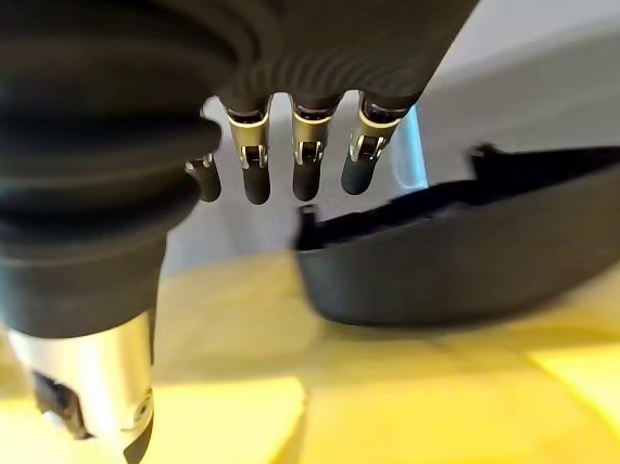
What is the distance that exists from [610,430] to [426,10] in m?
0.140

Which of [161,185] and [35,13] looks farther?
[161,185]

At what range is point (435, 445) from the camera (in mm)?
123

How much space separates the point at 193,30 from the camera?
52mm

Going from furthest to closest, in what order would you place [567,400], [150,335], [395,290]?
1. [395,290]
2. [567,400]
3. [150,335]

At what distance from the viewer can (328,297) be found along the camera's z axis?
7.80 inches

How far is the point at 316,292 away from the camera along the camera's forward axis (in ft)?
0.660

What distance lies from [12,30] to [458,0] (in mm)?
73

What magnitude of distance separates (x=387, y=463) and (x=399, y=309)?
8.0 cm

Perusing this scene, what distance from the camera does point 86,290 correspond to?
0.205ft

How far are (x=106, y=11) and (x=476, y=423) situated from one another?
6.13 inches

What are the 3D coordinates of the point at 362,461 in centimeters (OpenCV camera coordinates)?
(1.9, 8.5, 12.4)

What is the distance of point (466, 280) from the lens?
6.97 inches

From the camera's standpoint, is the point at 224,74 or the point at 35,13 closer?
the point at 35,13

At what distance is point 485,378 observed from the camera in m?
0.144

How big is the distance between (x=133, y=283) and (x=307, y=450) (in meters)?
0.106

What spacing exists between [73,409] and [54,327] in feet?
0.083

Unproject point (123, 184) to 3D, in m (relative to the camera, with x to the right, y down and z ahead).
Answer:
(-0.031, -0.008, 0.056)

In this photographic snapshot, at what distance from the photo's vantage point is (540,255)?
0.572ft

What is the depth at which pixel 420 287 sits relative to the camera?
181mm

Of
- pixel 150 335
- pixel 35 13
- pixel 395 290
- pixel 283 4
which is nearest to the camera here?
pixel 35 13

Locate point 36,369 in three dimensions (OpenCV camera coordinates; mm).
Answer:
(-60, 30, 71)

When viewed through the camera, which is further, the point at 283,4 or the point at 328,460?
the point at 328,460
